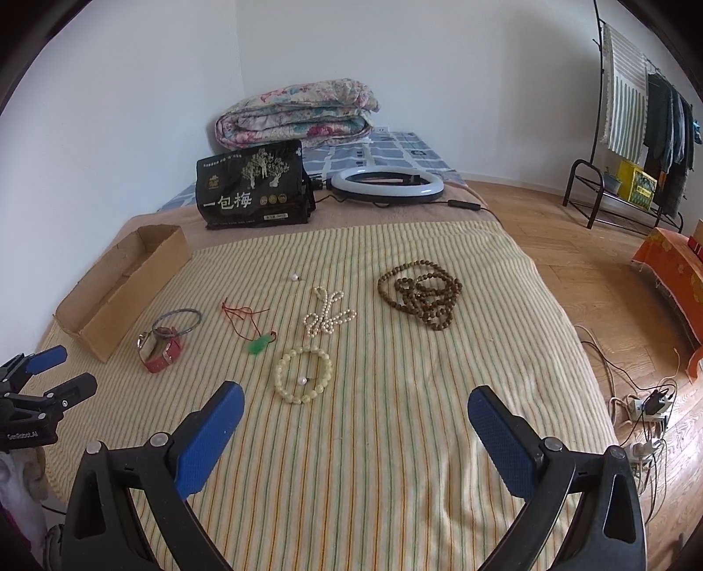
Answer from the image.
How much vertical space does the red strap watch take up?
0.8 inches
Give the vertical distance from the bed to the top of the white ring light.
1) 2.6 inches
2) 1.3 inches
2
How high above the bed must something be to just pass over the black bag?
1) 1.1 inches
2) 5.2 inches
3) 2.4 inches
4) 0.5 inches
2
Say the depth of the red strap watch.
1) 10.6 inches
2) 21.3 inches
1
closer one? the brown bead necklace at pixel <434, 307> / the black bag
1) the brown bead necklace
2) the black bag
1
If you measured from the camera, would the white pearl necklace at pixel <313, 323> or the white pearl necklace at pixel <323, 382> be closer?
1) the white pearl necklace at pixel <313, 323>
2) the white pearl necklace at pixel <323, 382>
2
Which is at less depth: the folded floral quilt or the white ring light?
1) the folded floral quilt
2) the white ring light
2
